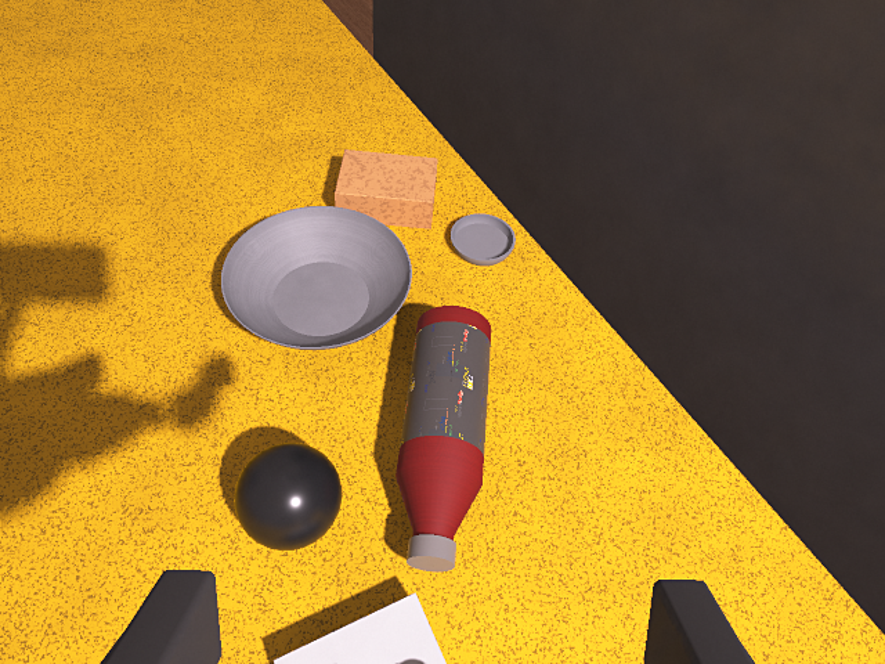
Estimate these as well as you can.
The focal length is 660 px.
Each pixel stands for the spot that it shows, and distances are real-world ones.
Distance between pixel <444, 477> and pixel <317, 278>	23.0 cm
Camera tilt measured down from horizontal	54°
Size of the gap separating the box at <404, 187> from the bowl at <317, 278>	2.2 cm
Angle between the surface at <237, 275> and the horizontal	48°
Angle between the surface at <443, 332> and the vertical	73°
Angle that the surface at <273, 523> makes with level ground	52°
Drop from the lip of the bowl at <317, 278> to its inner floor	3.3 cm
